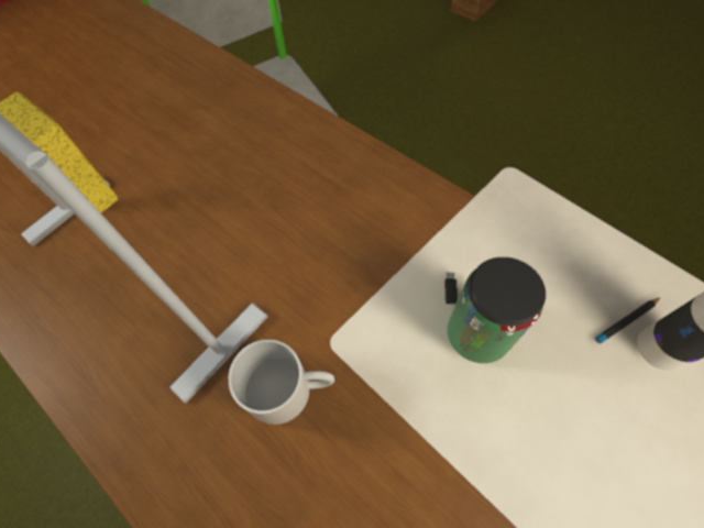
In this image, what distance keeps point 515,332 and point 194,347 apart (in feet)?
1.407

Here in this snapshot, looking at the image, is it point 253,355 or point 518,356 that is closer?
point 253,355

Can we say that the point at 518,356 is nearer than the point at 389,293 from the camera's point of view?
Yes

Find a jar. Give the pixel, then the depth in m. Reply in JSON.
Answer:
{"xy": [495, 309], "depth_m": 0.488}

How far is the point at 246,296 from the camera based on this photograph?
67.1 centimetres

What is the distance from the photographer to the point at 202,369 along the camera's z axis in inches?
23.96

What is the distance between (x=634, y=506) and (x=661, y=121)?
2007 mm

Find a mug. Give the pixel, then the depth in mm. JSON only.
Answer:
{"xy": [272, 382], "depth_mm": 606}

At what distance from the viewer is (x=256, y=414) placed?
1.709 feet

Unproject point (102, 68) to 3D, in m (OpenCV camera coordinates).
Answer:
(-0.531, -0.416, 0.932)

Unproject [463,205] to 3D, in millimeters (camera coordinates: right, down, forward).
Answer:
(178, -95, 736)

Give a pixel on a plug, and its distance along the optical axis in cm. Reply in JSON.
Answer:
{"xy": [450, 288], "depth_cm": 65.5}

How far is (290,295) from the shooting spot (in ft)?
2.198

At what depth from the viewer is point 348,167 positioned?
78.1cm

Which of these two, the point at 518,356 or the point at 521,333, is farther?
the point at 518,356

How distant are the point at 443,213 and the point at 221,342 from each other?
1.296 feet

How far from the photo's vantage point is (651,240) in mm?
1748

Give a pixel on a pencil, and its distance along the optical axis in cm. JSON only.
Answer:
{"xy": [626, 320], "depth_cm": 62.6}

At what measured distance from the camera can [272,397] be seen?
59.6cm

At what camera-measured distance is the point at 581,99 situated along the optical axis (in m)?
2.099

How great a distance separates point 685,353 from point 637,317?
3.41 inches
